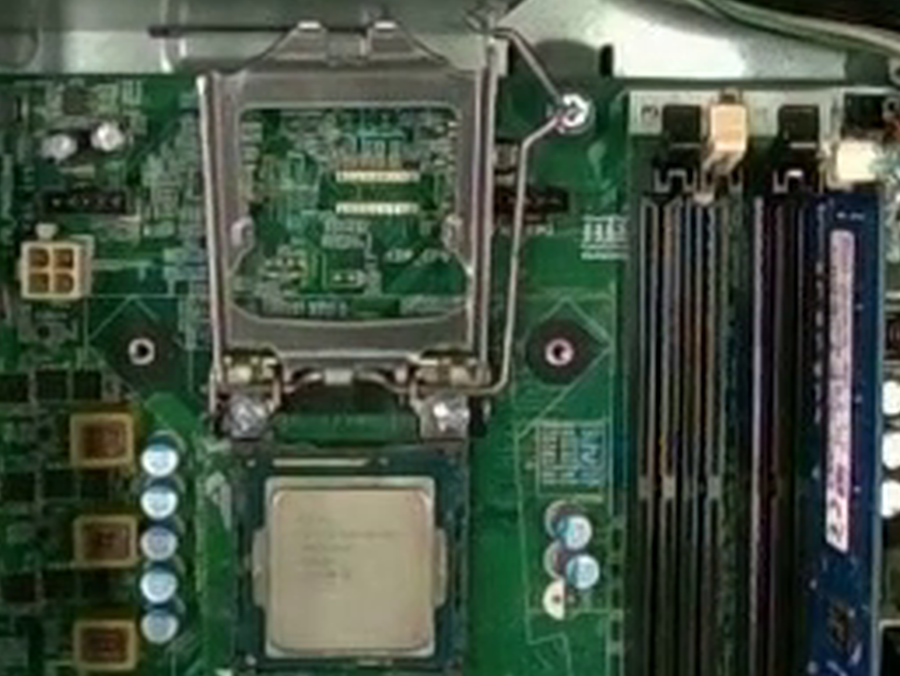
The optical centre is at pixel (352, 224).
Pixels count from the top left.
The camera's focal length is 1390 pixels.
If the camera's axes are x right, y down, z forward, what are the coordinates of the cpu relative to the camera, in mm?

(0, 61, 249)

